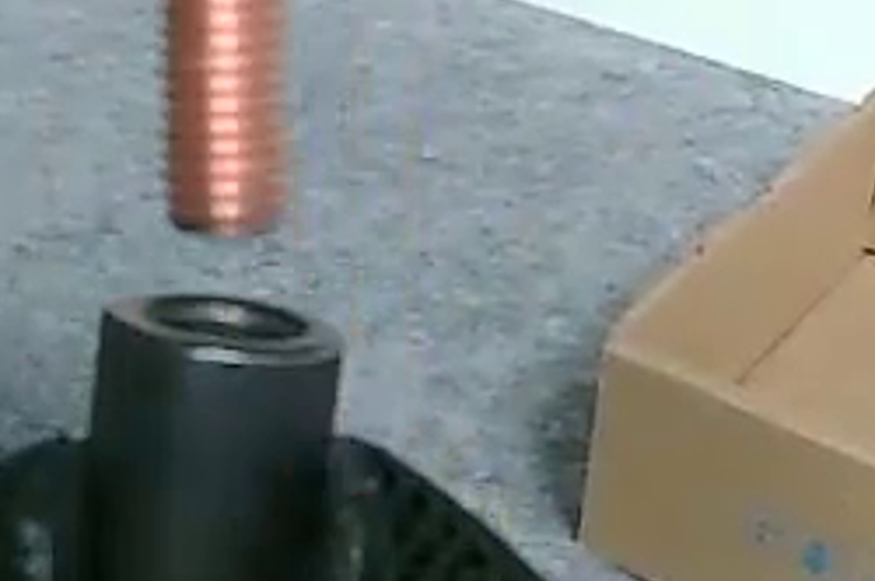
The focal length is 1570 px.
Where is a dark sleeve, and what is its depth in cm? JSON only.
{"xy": [194, 428], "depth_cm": 12.0}
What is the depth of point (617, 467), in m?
0.288
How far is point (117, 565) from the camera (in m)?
0.123
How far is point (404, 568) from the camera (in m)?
0.113
